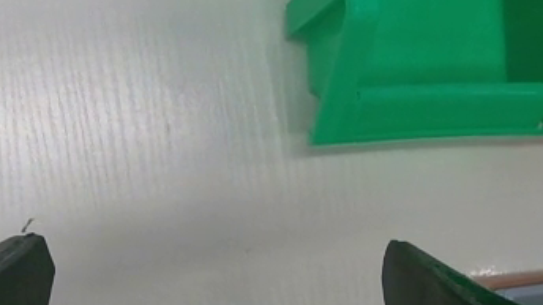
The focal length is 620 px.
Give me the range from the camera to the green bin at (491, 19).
29.7 centimeters

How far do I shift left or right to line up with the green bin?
12.7 centimeters right

